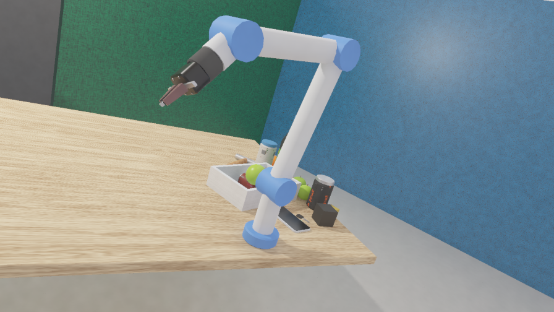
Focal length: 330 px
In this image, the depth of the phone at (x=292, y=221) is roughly 1.119 m.
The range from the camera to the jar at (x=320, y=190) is 1.250 m.
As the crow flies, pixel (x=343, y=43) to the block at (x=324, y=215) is 0.590 m.
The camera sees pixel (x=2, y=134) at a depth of 1.114 m.
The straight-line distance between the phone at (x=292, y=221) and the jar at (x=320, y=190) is 0.194 m.
